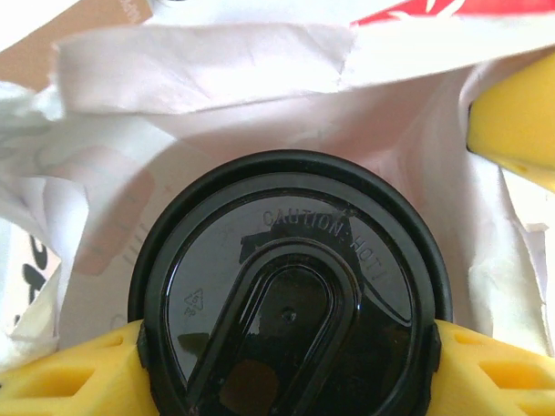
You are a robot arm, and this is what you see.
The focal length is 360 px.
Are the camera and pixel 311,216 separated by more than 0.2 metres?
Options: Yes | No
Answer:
No
